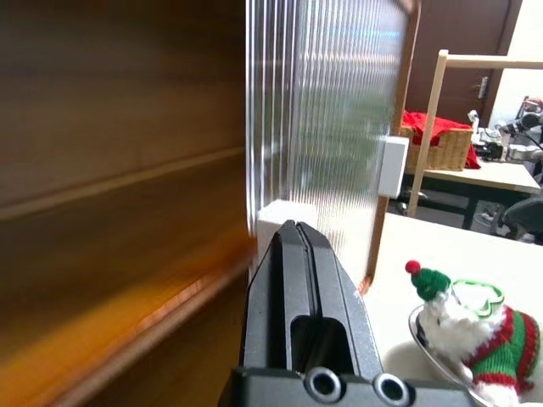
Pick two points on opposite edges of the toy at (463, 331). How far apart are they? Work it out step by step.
Actual size ≈ 7.3 cm
Opposite edges: (441, 355), (500, 293)
Apparent size = √((500 - 441)² + (355 - 293)²) = 86 px
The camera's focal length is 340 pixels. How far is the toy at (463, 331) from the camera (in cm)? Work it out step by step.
Depth = focal length × actual size / apparent size = 340 × 7.3 / 86 = 28.9 cm
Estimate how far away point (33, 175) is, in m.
0.111
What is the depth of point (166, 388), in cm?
10.6
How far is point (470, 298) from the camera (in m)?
0.281
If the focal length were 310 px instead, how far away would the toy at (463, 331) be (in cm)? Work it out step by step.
Depth = focal length × actual size / apparent size = 310 × 7.3 / 86 = 26.3 cm
